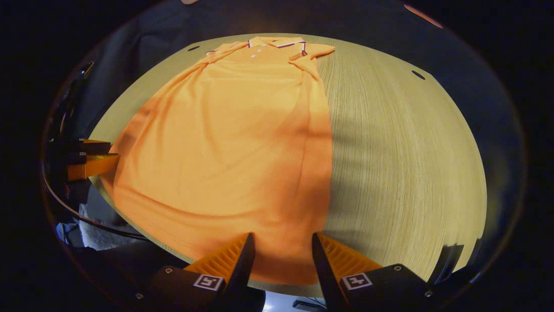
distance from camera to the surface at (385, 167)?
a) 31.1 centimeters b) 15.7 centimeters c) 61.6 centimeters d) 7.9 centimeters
b)
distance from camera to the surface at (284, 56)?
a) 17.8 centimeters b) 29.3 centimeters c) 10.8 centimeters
b)
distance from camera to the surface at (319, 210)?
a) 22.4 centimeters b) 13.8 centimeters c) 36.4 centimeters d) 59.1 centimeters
b)
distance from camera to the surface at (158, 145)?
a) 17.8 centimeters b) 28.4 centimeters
a)
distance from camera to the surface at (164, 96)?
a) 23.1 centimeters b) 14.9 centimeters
a)
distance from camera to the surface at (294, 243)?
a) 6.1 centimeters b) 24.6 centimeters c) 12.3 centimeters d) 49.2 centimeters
c)
